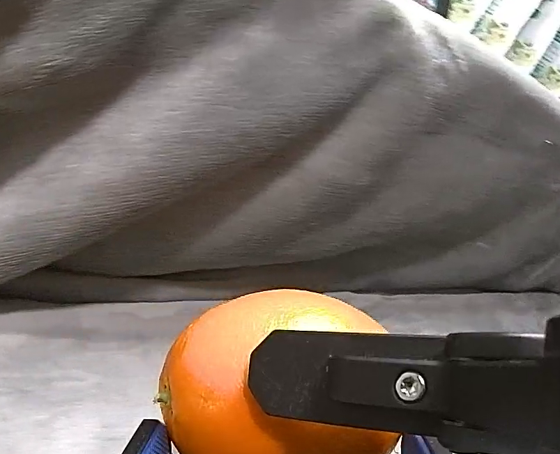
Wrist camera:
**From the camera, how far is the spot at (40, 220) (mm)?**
168 mm.

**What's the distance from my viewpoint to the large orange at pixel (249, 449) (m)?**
0.092 m.

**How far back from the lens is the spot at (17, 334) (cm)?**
18.1 cm.

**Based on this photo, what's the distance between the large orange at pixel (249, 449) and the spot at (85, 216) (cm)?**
12.8 cm.

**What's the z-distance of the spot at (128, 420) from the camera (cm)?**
17.1 cm.

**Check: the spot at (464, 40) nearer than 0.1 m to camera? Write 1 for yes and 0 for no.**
0

